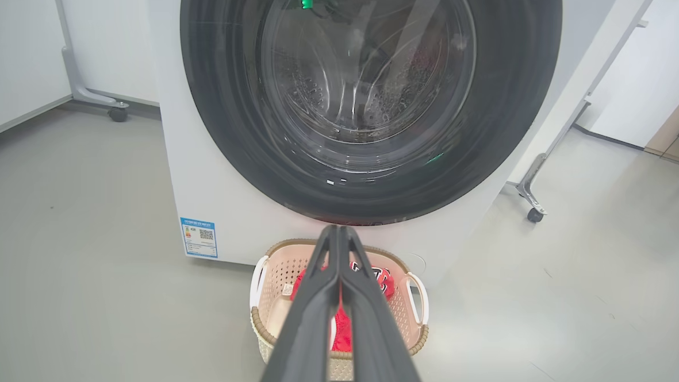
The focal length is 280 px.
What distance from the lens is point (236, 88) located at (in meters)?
0.367

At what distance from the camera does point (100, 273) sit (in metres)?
0.530

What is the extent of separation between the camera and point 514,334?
0.646 metres

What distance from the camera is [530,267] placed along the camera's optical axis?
2.787 ft

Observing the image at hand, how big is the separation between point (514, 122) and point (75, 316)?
0.754 m

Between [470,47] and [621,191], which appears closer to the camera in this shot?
[470,47]

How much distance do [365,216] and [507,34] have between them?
12.24 inches

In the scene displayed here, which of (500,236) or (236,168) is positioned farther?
(500,236)

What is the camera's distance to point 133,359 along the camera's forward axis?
43.5cm

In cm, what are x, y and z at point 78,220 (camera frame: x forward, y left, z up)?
(60.9, 58.6, -6.7)

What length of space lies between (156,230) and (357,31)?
0.601m

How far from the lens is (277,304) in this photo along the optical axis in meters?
0.541

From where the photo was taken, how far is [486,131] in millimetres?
388

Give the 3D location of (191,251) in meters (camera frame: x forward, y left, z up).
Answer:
(0.581, 0.305, -0.126)

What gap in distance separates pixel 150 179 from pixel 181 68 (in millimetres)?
526

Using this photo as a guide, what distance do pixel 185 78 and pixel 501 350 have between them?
2.547 ft

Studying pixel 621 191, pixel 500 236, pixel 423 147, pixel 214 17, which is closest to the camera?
pixel 214 17

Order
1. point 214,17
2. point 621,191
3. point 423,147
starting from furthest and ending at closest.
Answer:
point 621,191, point 423,147, point 214,17

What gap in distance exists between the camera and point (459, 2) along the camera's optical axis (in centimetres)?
33.2

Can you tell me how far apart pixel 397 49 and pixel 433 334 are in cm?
54.9

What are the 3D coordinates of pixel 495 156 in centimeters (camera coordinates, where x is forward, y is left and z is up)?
(39.8, -22.1, 4.8)

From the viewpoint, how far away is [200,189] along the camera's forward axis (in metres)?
0.484

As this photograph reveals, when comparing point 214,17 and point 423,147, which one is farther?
point 423,147
